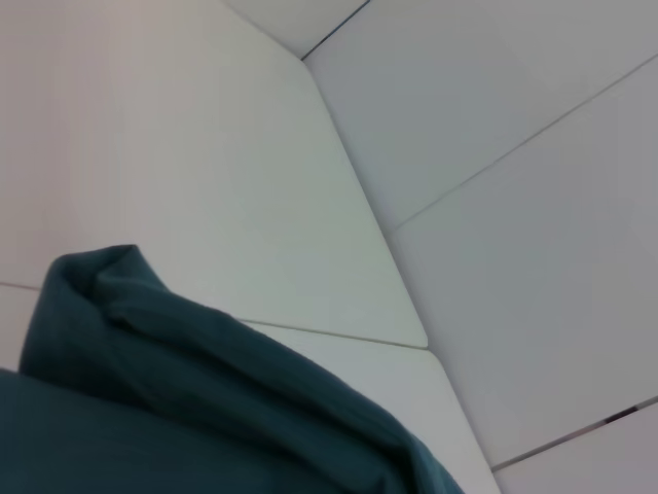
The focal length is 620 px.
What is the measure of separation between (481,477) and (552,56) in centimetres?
57.3

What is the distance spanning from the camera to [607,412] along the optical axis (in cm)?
77.1

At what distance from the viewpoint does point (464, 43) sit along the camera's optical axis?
957 mm

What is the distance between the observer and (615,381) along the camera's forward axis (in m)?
0.771

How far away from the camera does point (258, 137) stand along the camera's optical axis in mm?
821

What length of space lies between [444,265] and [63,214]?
1.937 feet

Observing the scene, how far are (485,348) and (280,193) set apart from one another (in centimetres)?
35.8

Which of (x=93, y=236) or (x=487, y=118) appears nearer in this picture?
(x=93, y=236)

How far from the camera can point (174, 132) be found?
26.04 inches

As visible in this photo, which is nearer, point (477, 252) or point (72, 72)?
point (72, 72)

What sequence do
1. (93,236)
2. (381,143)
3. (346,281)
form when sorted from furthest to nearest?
(381,143) → (346,281) → (93,236)

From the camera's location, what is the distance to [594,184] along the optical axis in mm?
820

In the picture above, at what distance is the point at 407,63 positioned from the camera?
3.325 ft

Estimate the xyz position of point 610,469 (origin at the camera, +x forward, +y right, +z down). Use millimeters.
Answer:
(759, 346, 263)

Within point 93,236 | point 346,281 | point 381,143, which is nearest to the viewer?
point 93,236

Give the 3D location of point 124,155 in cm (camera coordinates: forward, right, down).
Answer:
(57.3, -17.9, -8.6)

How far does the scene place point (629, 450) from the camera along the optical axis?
2.461 feet

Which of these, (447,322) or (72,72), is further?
(447,322)

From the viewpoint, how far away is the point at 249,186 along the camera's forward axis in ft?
2.387

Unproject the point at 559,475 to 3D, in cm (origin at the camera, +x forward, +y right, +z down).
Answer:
(79.0, 29.7, 28.2)

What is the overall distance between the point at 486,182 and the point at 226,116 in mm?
385

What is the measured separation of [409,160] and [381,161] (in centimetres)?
5.1

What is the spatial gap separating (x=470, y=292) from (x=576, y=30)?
1.265ft
